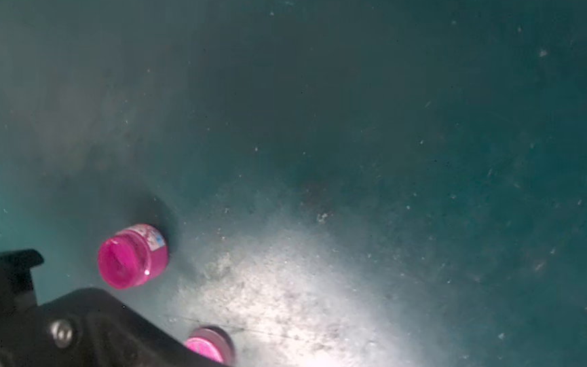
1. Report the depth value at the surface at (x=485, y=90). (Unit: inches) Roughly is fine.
~9 in
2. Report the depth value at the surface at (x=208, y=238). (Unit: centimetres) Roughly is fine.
~28 cm
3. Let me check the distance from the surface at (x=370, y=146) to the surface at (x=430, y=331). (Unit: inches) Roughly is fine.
~4 in
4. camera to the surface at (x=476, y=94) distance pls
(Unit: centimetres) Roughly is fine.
~23 cm
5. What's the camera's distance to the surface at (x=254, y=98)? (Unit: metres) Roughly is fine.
~0.26 m
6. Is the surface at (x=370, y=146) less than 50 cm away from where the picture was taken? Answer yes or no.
yes
